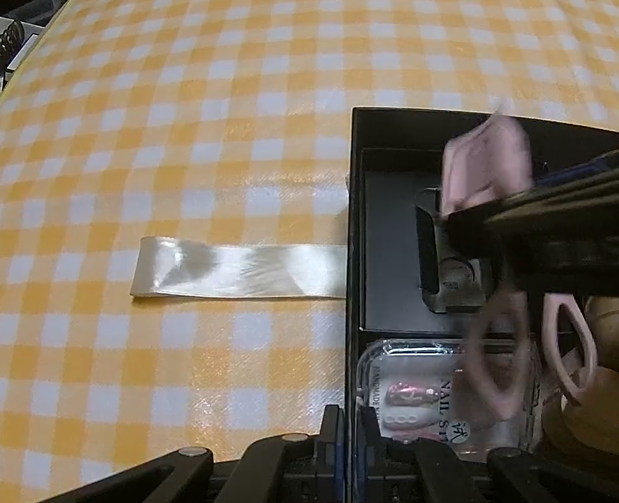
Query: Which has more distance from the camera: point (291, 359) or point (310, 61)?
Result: point (310, 61)
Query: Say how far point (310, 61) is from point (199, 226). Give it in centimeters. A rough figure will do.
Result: about 15 cm
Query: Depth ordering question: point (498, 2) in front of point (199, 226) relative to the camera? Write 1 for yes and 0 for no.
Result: 0
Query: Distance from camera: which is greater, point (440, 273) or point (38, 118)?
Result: point (38, 118)
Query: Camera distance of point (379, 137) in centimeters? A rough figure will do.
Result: about 22 cm
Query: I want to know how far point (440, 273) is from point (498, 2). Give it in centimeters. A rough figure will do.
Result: about 30 cm
